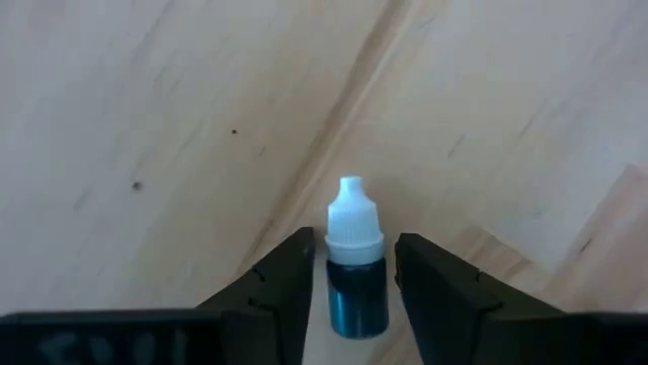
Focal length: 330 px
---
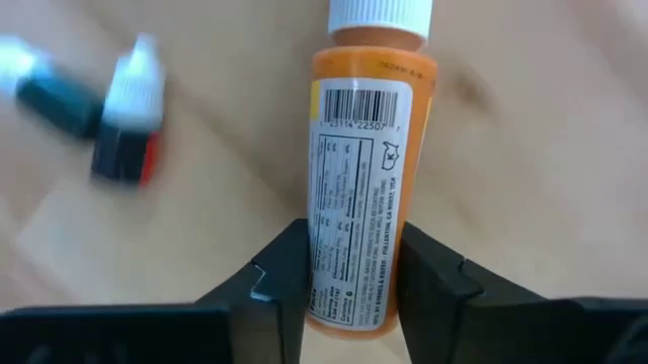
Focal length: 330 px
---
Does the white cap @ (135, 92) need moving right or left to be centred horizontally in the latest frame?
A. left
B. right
B
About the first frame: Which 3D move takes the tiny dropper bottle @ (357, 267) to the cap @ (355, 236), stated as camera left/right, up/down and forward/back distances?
left: 1 millimetre / up: 8 millimetres / back: 1 millimetre
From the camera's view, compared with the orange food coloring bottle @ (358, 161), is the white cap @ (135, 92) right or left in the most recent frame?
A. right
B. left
B
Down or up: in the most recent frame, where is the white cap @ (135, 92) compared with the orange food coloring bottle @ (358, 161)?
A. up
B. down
A
